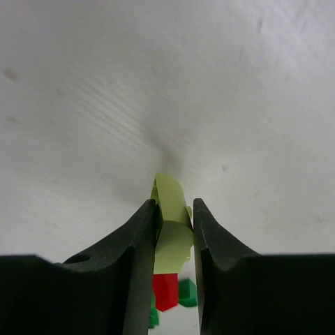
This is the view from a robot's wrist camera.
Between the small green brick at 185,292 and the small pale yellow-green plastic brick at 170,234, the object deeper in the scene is the small green brick.
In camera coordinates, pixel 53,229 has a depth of 8 inches.
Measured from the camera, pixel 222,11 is 5 inches away.
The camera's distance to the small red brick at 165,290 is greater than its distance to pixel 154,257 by 3 inches.
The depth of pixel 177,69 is 6 inches.
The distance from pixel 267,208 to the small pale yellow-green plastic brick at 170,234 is 4 inches.
